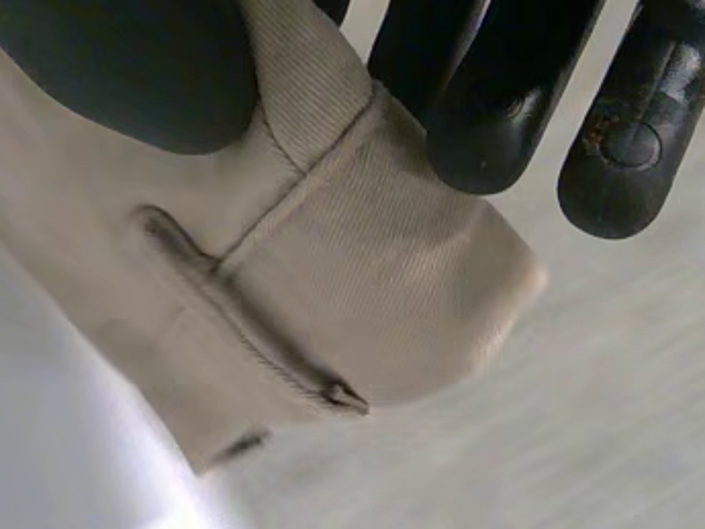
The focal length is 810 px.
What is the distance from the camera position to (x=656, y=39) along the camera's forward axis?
11.1 centimetres

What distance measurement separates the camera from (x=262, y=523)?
0.616m

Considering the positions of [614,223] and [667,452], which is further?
[667,452]

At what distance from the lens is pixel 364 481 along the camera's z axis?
601mm

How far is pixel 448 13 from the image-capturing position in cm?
13.1

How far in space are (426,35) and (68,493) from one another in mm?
385

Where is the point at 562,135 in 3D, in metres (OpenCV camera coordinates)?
(0.154, -0.094, 0.581)

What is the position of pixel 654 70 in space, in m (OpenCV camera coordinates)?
(0.042, -0.027, 0.110)

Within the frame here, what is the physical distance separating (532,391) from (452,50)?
476 millimetres

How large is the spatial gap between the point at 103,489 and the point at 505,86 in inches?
16.57

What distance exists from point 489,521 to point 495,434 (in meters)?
0.061

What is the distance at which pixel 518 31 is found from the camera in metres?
0.116

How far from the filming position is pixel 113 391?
54.3 cm

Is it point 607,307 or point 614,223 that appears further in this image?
point 607,307

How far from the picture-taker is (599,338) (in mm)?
570

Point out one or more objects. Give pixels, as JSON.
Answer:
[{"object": "waistband", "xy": [350, 262]}]

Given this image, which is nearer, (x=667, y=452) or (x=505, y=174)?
(x=505, y=174)

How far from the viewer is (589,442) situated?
0.568 metres
